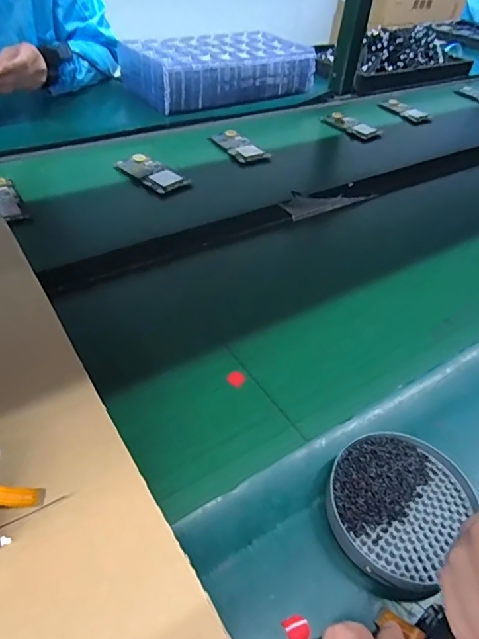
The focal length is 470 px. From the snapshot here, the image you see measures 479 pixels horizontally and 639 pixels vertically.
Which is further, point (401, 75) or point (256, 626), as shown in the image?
point (401, 75)

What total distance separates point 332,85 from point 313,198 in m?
0.513

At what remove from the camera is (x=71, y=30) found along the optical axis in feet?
3.170

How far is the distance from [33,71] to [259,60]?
44.0cm

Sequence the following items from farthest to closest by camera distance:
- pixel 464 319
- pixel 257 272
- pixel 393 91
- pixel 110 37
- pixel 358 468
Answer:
1. pixel 393 91
2. pixel 110 37
3. pixel 257 272
4. pixel 464 319
5. pixel 358 468

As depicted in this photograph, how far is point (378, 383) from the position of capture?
45.9cm

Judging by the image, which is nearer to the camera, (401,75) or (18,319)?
(18,319)

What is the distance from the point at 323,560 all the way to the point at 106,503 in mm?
160

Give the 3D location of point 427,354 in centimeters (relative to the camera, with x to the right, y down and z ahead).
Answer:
(19.8, 3.7, 49.4)

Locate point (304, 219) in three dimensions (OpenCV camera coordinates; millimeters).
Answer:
(94, -145, 682)

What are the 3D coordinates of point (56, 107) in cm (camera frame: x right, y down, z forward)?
(-36.3, -42.0, 92.5)

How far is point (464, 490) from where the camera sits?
370 millimetres

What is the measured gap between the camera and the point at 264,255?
62.4cm

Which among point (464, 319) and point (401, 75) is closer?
point (464, 319)

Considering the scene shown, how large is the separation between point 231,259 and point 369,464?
12.91 inches

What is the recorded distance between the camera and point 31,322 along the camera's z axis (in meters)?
0.409

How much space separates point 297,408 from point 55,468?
0.217 m

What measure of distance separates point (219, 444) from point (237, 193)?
1.552ft

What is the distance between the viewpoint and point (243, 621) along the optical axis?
305mm

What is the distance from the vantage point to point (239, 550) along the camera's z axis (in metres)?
0.333

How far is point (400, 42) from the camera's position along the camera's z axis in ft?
3.845

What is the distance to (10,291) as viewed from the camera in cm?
43.0

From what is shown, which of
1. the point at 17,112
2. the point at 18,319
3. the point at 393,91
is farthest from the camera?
the point at 393,91
